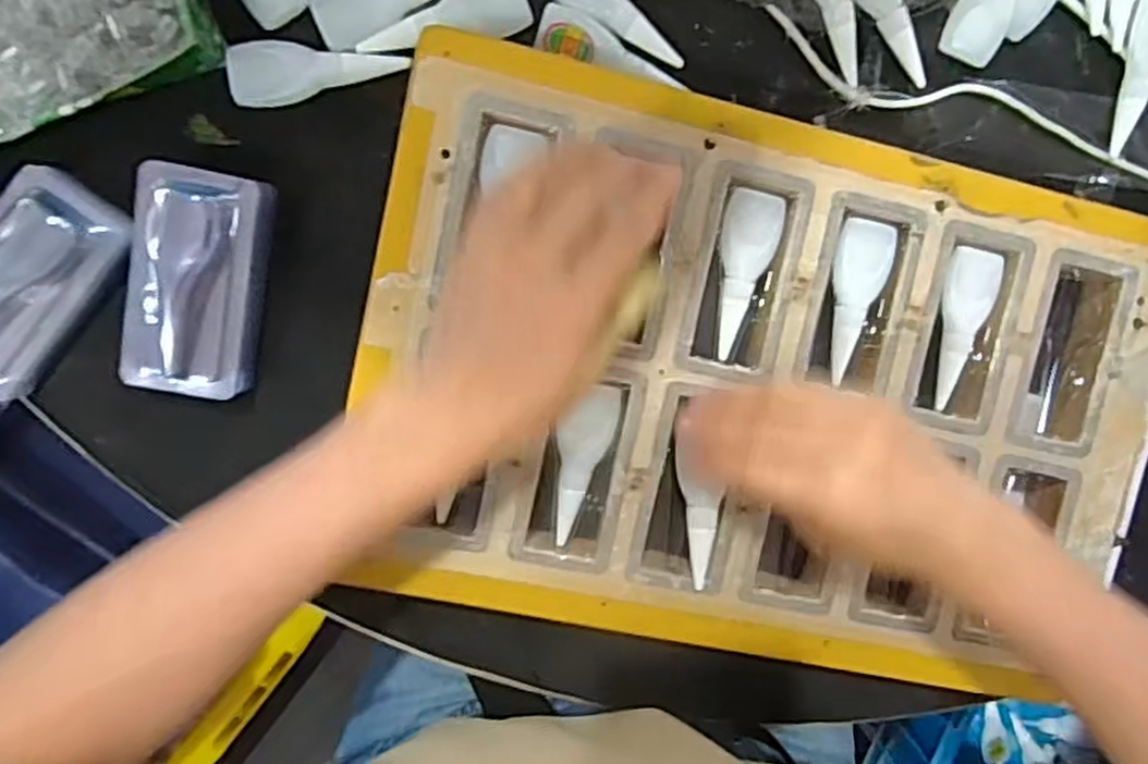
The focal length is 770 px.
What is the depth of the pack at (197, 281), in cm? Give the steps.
Edges: (207, 170), (180, 396)
True span ≈ 11.2 cm
Span in the image = sqrt((207 - 180)^2 + (396 - 170)^2) = 228 px
Distance = focal length * true span / span in the image = 770 * 11.2 / 228 = 37.8 cm
